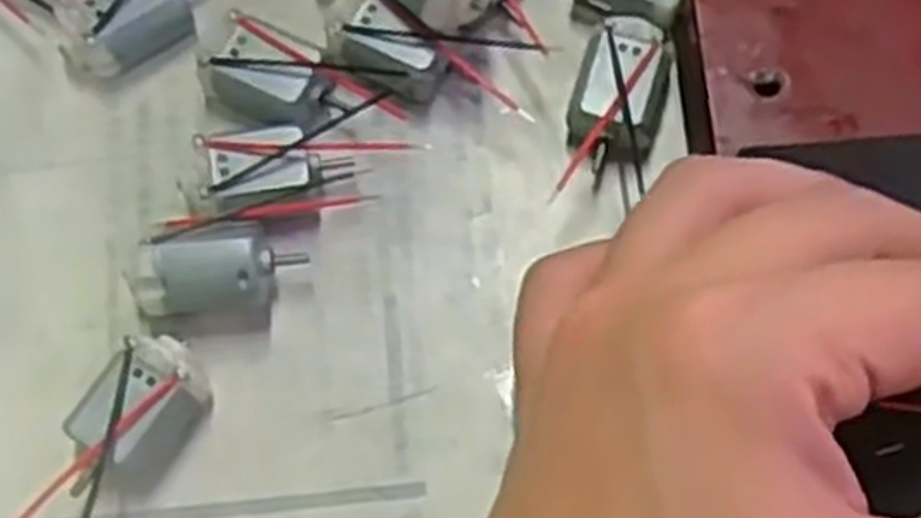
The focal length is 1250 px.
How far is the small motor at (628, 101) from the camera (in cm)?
27.7
